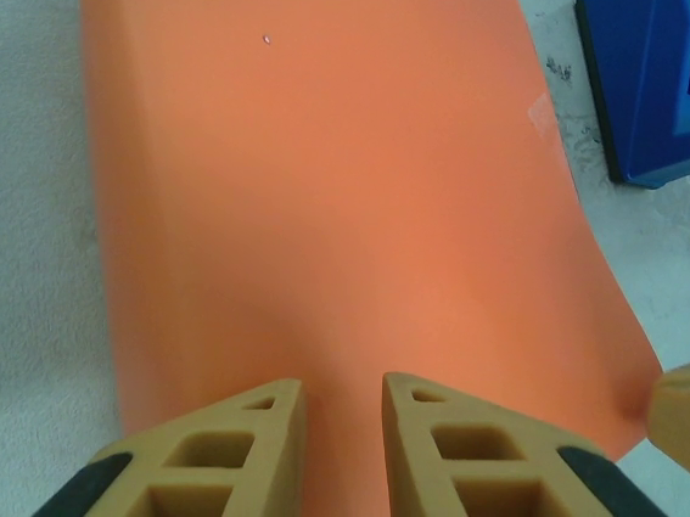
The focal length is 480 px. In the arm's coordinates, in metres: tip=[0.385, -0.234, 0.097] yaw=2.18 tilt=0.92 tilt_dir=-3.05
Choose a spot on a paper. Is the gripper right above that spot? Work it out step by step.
Paper: at (341, 178)
Where the gripper would land: (307, 392)
Error right in the picture ~ 0.007 m
Error up in the picture ~ 0.051 m
Picture right, in the arm's axes = (cos(yaw), sin(yaw)) = (cos(2.18), sin(2.18)) = (-0.572, 0.820)
Picture up, in the arm's axes = (-sin(yaw), cos(yaw)) = (-0.820, -0.572)
Move = error right * picture right + error up * picture up = 0.007 * (-0.572, 0.820) + 0.051 * (-0.820, -0.572) = (-0.046, -0.023) m
Goal = tip + move = (0.385, -0.234) + (-0.046, -0.023) = (0.339, -0.257) m
Length of the move = sqrt((-0.046)**2 + (-0.023)**2) = 0.051 m
Lined up (within 0.02 m)? 0.051 >= 0.02, so no
